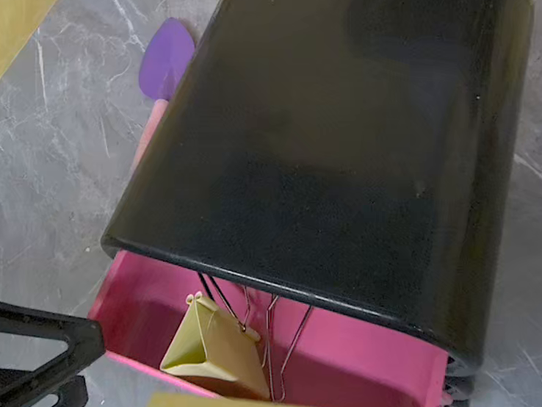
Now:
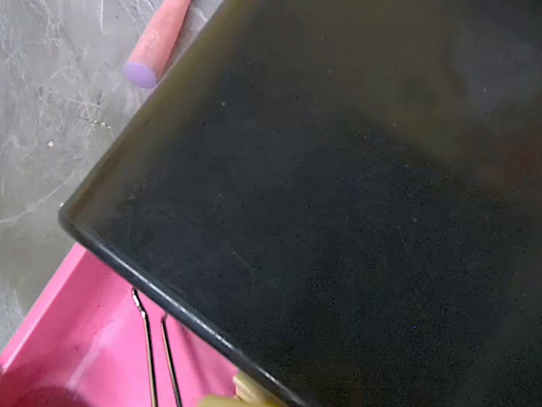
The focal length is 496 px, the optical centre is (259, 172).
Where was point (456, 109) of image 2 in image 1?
[309, 103]
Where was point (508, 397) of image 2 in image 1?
[360, 235]
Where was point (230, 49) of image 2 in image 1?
[180, 115]
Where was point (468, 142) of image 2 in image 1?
[319, 118]
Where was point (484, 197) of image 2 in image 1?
[332, 142]
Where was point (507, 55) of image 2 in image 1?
[333, 66]
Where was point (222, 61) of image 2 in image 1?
[176, 122]
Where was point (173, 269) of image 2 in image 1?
[171, 237]
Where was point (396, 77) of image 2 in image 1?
[274, 98]
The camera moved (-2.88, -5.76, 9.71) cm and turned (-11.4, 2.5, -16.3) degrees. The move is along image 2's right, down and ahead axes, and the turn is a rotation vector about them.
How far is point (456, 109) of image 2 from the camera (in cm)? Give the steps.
Same point in image 1: (309, 103)
Lens distortion: small
Without the rotation = (309, 103) rotated by (11.4, -2.5, 16.3) degrees = (322, 15)
Parallax in x = 322 − 456 = -134 px
Pixels from centre = 322 − 259 = 63 px
Depth = (focal length × move right − pixels from centre × move ahead) ÷ parallax = (496 × (-2.88) − 63 × 9.71) ÷ (-134) = (-1428.48 − 611.73) ÷ (-134) = -2040.21 ÷ (-134) = 15.2 cm
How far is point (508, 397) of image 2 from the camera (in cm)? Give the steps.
Same point in image 1: (360, 235)
Lens distortion: small, but non-square pixels can throw off triangulation
Depth by eye ≈ 12.0 cm
